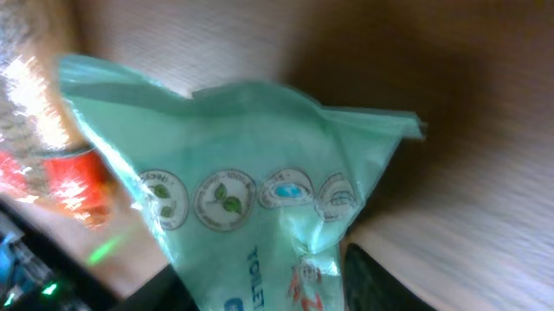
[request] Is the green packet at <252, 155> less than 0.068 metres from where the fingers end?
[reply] yes
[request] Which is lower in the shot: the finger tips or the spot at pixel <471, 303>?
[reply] the spot at pixel <471, 303>
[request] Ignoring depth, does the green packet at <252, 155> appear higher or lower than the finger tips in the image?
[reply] higher
